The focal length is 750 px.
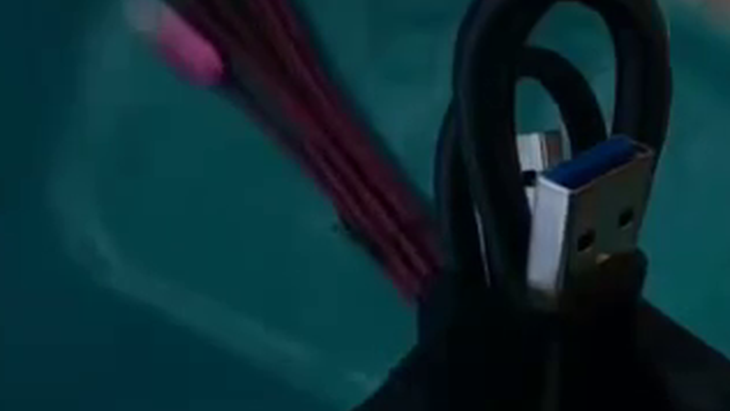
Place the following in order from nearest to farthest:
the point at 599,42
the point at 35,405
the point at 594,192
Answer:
1. the point at 594,192
2. the point at 599,42
3. the point at 35,405

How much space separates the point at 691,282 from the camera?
0.22 m

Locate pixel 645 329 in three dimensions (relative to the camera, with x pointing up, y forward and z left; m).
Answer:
(-0.014, 0.083, -0.032)

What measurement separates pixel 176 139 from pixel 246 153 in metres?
0.02

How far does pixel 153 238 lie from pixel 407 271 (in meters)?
0.08

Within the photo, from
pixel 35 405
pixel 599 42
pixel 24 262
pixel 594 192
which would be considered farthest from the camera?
pixel 24 262

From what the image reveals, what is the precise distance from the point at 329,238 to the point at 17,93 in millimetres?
93

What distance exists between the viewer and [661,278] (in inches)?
8.70

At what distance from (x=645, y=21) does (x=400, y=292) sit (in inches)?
6.18

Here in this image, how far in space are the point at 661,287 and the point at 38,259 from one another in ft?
0.61

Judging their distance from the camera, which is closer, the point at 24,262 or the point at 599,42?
the point at 599,42

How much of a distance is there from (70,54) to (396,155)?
9.5 cm

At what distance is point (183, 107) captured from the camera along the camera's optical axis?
229 mm

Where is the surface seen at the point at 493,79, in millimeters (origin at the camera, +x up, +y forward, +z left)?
(15, 88, -15)

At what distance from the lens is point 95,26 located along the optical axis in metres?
0.22

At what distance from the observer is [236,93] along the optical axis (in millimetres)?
225

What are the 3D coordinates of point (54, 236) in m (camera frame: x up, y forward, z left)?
(-0.009, 0.243, 0.092)

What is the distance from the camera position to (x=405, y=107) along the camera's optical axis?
0.22 meters

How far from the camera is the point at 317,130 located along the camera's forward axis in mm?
221

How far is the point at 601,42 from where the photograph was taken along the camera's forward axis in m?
0.19

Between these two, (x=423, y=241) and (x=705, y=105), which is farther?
(x=423, y=241)

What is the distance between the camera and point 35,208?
0.24m

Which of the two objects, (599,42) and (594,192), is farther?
(599,42)
